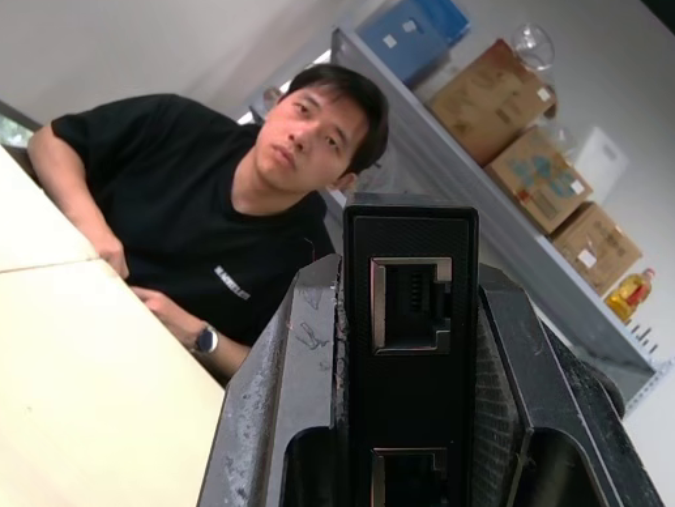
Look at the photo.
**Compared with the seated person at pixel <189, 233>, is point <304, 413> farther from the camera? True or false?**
false

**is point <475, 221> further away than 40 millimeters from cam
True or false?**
true

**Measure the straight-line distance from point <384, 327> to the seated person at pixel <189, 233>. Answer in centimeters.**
Roughly 84.5 centimeters.

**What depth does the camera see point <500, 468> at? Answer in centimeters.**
I'd say 6.6 centimeters.

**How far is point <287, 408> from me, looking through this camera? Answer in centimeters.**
6.2 centimeters.

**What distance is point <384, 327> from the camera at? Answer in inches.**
I'd estimate 3.0 inches.

